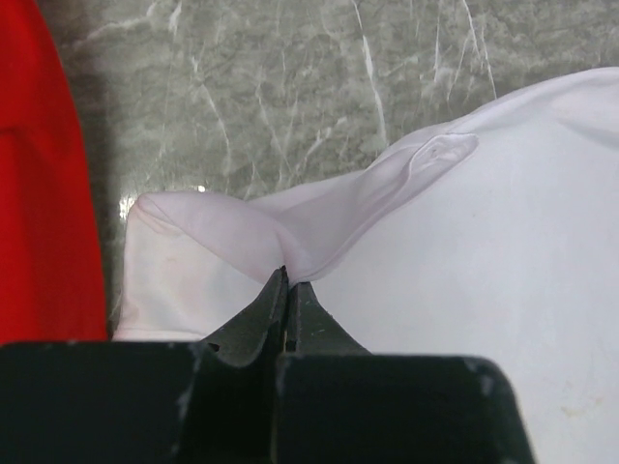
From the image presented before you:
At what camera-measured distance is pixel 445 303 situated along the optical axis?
1.042 feet

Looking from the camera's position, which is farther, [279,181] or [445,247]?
[445,247]

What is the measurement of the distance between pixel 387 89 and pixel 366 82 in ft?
0.06

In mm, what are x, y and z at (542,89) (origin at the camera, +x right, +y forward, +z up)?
(198, 317, 123)

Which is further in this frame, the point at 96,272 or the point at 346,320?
the point at 346,320

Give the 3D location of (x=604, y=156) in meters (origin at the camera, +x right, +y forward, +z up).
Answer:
(0.278, 0.350, 0.073)

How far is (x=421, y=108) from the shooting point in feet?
1.00

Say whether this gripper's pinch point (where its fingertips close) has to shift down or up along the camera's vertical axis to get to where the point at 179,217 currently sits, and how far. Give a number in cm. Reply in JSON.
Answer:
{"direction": "up", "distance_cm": 2.9}

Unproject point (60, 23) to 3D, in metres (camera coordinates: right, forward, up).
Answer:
(-0.161, 0.244, 0.137)

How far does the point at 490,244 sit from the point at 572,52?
0.626ft

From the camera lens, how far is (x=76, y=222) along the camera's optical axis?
0.21 meters

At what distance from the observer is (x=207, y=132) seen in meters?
0.27

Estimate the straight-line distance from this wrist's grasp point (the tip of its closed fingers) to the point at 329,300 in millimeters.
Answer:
150

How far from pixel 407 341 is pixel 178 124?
244mm

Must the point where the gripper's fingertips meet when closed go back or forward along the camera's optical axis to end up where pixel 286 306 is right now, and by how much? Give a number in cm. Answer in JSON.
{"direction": "back", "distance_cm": 4.0}

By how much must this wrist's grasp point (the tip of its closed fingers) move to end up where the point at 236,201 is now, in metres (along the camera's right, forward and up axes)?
(-0.045, 0.120, 0.041)

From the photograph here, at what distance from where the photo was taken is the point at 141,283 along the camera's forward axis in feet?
0.86

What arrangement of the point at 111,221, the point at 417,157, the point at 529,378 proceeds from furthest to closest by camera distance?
1. the point at 529,378
2. the point at 417,157
3. the point at 111,221

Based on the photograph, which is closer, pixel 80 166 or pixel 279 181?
pixel 80 166

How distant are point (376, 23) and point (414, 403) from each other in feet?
1.05

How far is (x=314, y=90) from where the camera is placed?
11.22 inches

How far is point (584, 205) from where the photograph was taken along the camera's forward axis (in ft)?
1.14

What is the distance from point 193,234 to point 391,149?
164mm

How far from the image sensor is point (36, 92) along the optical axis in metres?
0.17

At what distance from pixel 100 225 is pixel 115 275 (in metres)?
0.04

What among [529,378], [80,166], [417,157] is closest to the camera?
[80,166]

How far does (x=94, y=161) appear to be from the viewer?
0.25m
